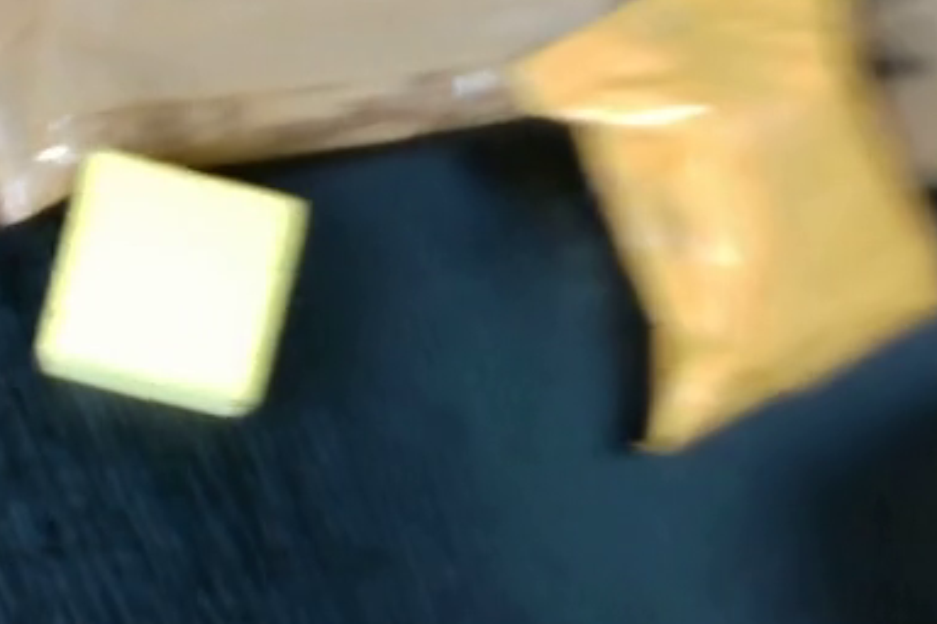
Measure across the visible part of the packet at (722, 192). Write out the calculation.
Physical span ≈ 6.1 cm
Edge pixels: (610, 231), (897, 134)
Span in the image = sqrt((897 - 610)^2 + (231 - 134)^2) = 303 px
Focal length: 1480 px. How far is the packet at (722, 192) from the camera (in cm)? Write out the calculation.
Distance from the camera = focal length * physical span / span in the image = 1480 * 6.1 / 303 = 29.8 cm
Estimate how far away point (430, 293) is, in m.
0.289
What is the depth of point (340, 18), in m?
0.279
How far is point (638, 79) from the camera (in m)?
0.284
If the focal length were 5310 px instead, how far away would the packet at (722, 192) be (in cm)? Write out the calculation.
Distance from the camera = focal length * physical span / span in the image = 5310 * 6.1 / 303 = 106.9 cm
